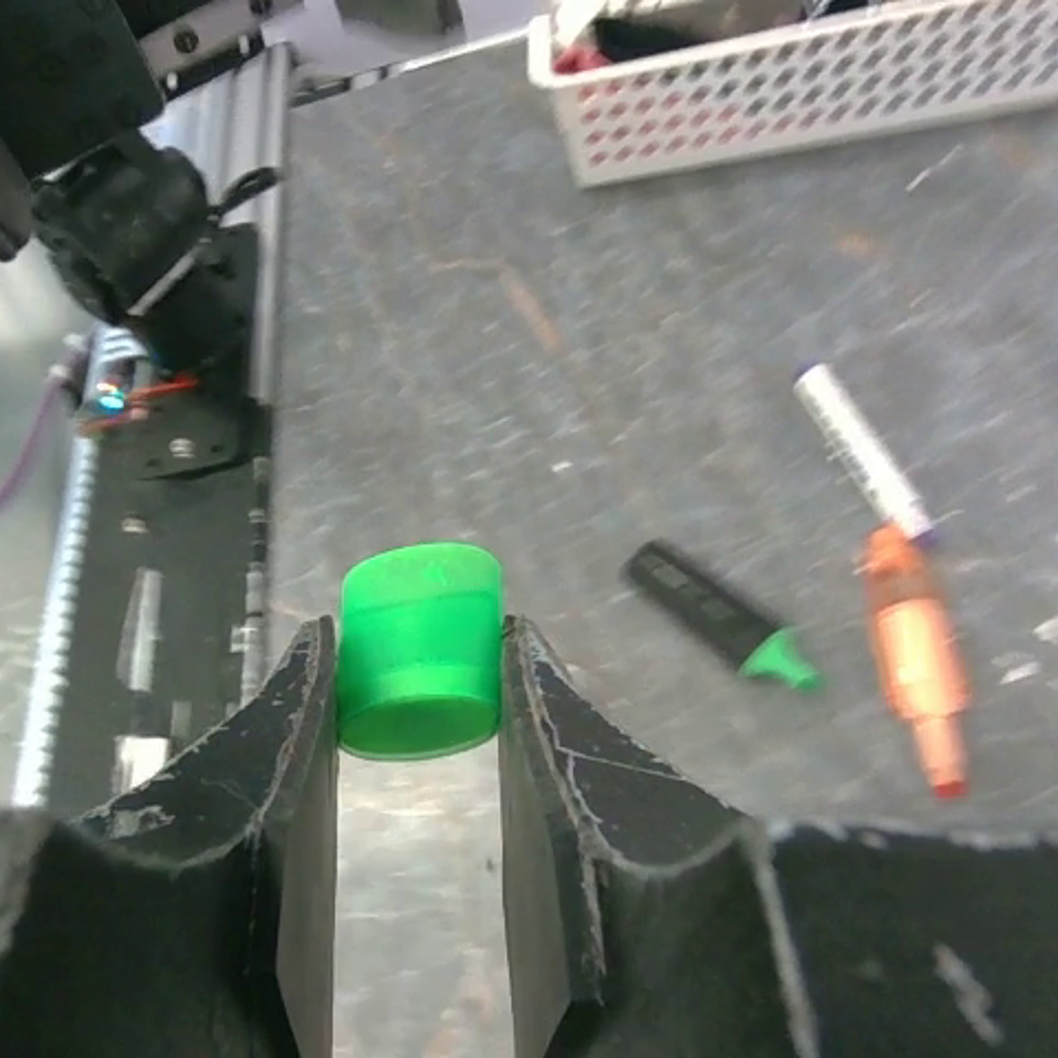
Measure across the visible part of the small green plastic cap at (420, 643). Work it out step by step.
Real size ≈ 3.3 cm
Endpoints: (420, 545), (420, 759)
Size in the image = 759 - 545 = 214 px
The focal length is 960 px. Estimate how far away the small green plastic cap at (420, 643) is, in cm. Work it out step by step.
Distance from the camera = focal length × real size / size in the image = 960 × 3.3 / 214 = 14.8 cm
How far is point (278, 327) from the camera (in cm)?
60.2
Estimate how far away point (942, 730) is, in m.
0.370
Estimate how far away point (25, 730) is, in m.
0.498
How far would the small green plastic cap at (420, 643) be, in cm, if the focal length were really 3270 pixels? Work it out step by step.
Distance from the camera = focal length × real size / size in the image = 3270 × 3.3 / 214 = 50.4 cm
